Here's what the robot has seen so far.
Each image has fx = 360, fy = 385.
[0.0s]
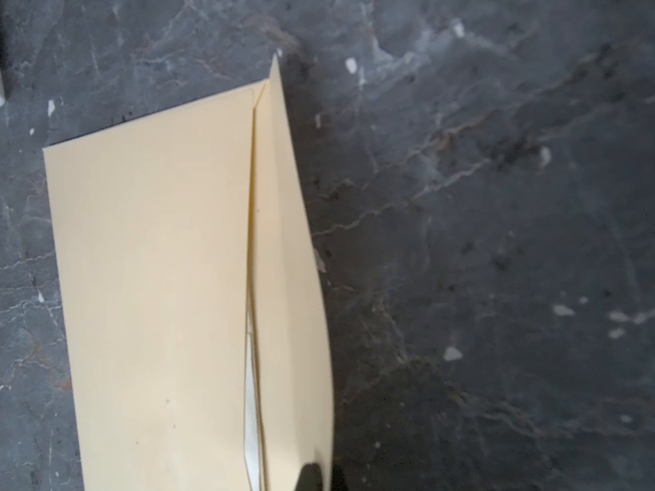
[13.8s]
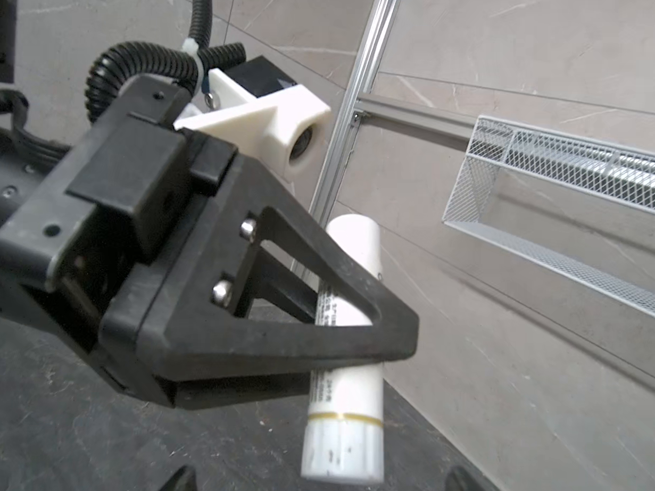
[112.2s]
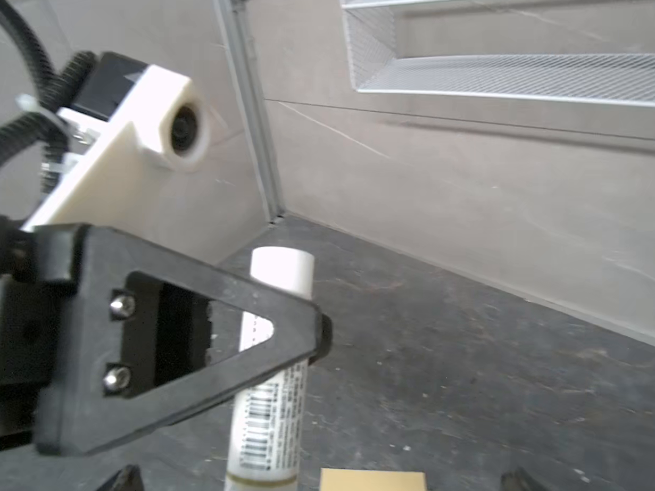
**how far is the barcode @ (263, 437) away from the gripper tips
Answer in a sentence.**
The gap is 0.030 m.

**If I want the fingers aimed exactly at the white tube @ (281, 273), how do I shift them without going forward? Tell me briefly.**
Just 0.014 m left and 0.031 m up.

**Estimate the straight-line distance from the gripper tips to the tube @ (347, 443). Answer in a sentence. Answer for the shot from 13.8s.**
It's 0.015 m.

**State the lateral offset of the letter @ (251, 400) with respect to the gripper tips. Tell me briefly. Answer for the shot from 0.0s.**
Around 0.023 m left.

